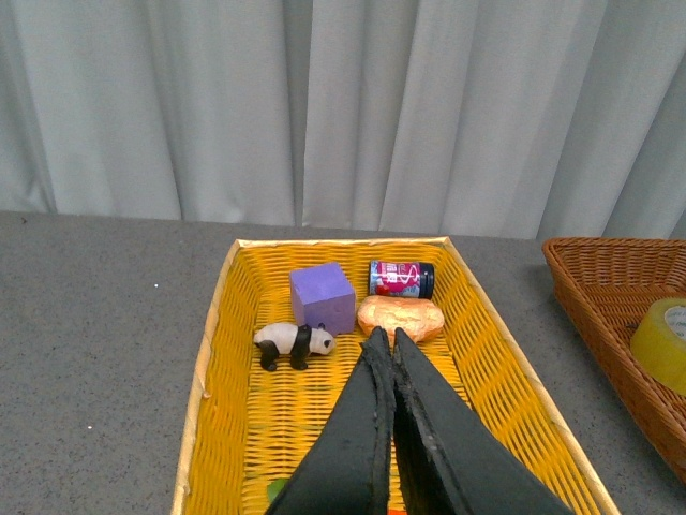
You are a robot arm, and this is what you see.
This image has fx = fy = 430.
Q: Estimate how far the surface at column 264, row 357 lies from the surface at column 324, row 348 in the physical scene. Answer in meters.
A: Estimated: 0.061 m.
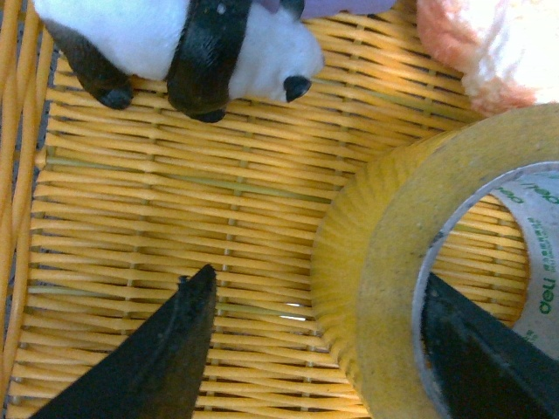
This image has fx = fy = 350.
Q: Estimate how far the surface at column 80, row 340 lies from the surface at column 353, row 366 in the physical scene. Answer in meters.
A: Estimated: 0.091 m.
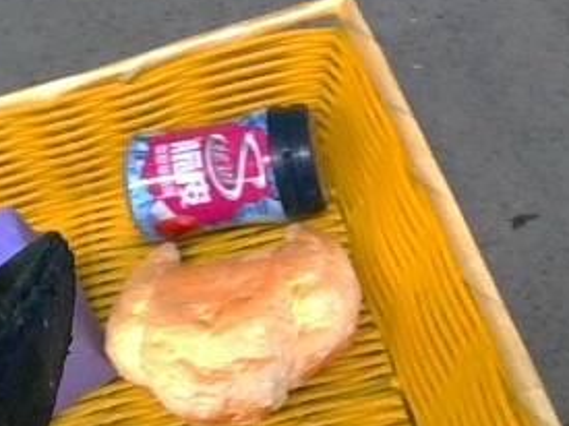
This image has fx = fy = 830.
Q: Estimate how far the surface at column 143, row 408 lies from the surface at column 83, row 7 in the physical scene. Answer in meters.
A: Estimated: 0.237 m.
